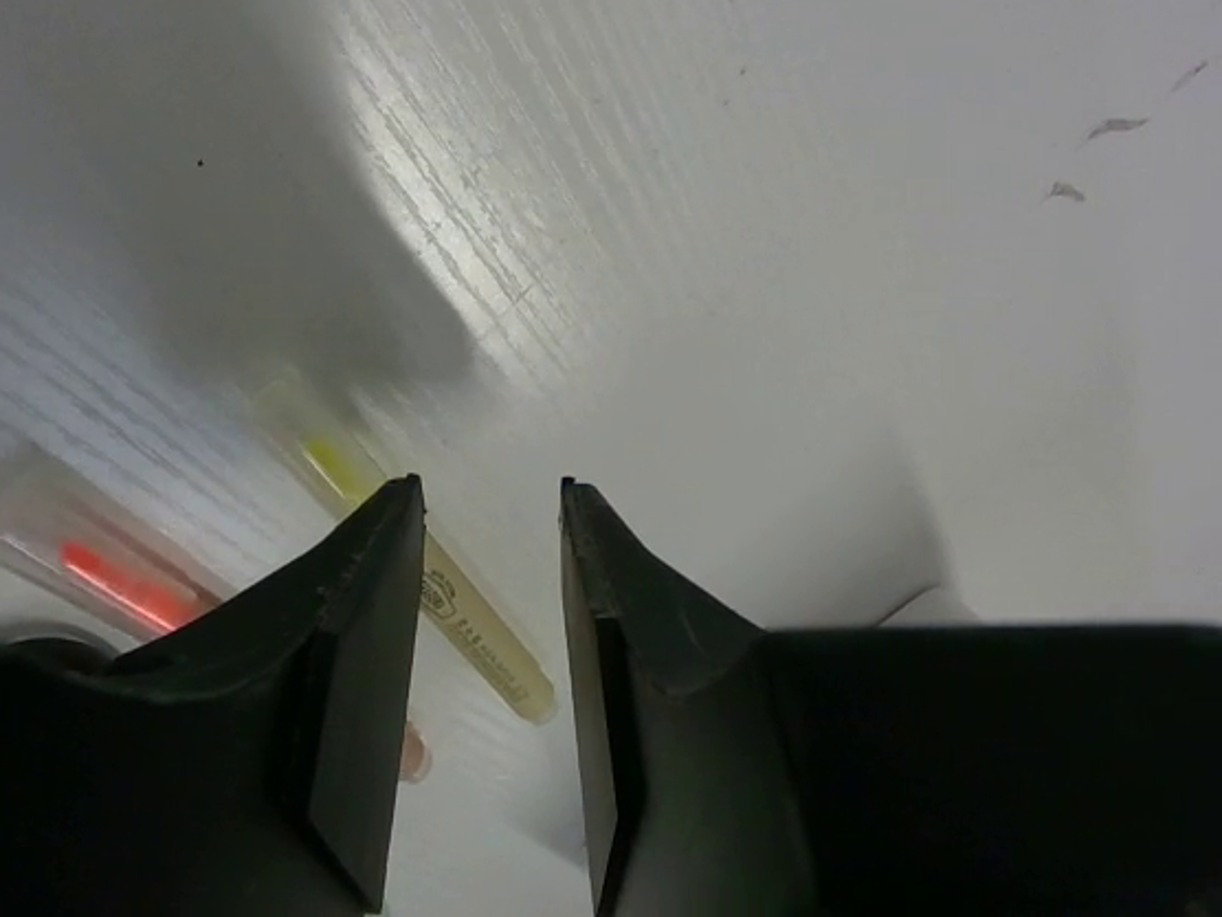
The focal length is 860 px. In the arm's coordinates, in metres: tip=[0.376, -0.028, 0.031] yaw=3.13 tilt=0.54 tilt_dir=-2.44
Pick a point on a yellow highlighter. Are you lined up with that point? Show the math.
Yellow highlighter: pixel (321, 449)
Where the gripper would land: (442, 431)
Error right in the picture ≈ -0.023 m
Error up in the picture ≈ 0.002 m
Picture right, in the arm's axes = (cos(yaw), sin(yaw)) = (cos(3.13), sin(3.13)) = (-1.000, 0.012)
Picture up, in the arm's axes = (-sin(yaw), cos(yaw)) = (-0.012, -1.000)
Move = error right × picture right + error up × picture up = -0.023 × (-1.000, 0.012) + 0.002 × (-0.012, -1.000) = (0.023, -0.002) m
New position = tip + move = (0.376, -0.028) + (0.023, -0.002) = (0.399, -0.030) m
Distance to move = √(0.023² + (-0.002)²) = 0.023 m
Lined up (within 0.02 m)? 0.023 ≥ 0.02, so no
